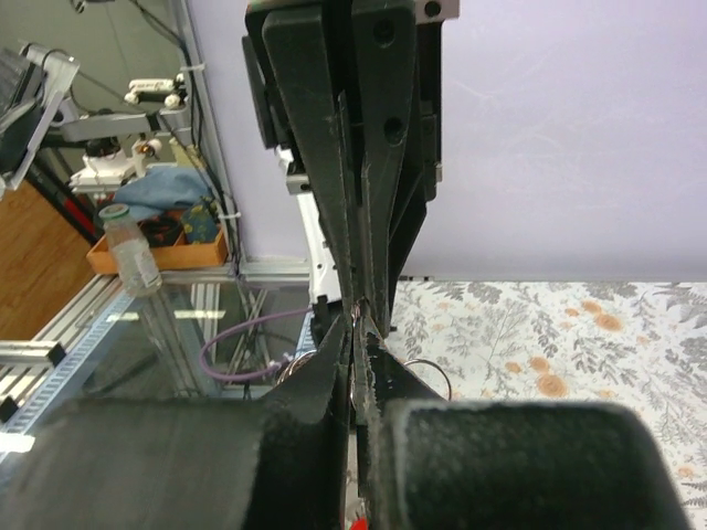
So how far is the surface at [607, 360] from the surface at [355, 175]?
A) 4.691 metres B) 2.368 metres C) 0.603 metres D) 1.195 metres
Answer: C)
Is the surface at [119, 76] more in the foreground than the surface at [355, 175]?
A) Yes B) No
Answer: B)
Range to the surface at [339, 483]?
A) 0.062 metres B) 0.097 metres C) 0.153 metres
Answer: A)
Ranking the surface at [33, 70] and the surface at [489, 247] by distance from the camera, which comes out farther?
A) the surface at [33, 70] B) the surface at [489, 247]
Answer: B)
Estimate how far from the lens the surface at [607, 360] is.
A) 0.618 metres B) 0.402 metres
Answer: A)
